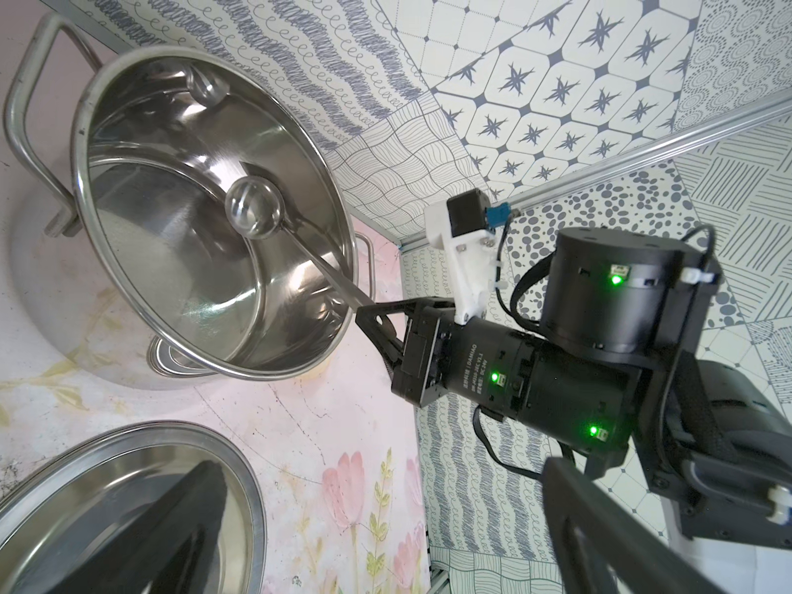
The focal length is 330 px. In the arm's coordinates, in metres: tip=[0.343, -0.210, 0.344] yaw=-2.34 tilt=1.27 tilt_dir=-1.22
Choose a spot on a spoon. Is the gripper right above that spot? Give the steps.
Spoon: at (255, 199)
Spot straight below the gripper: (32, 500)
Error right in the image ≈ 0.069 m
Error up in the image ≈ 0.314 m
Image right, in the arm's axes = (cos(yaw), sin(yaw)) = (cos(-2.34), sin(-2.34)) = (-0.696, -0.718)
Image up, in the arm's axes = (-sin(yaw), cos(yaw)) = (0.718, -0.696)
Move = error right × image right + error up × image up = 0.069 × (-0.696, -0.718) + 0.314 × (0.718, -0.696) = (0.177, -0.268) m
Target = tip + move = (0.343, -0.210) + (0.177, -0.268) = (0.520, -0.478) m
Length of the move = √(0.177² + (-0.268)²) = 0.321 m
Lined up (within 0.02 m)? 0.321 ≥ 0.02, so no
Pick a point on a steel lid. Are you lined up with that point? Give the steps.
Steel lid: at (83, 498)
Spot straight below the gripper: (32, 500)
Error right in the image ≈ 0.030 m
Error up in the image ≈ 0.002 m
Image right, in the arm's axes = (cos(yaw), sin(yaw)) = (cos(-2.34), sin(-2.34)) = (-0.696, -0.718)
Image up, in the arm's axes = (-sin(yaw), cos(yaw)) = (0.718, -0.696)
Move = error right × image right + error up × image up = 0.030 × (-0.696, -0.718) + 0.002 × (0.718, -0.696) = (-0.019, -0.023) m
Target = tip + move = (0.343, -0.210) + (-0.019, -0.023) = (0.324, -0.233) m
Length of the move = √((-0.019)² + (-0.023)²) = 0.030 m
Lined up (within 0.02 m)? 0.030 ≥ 0.02, so no
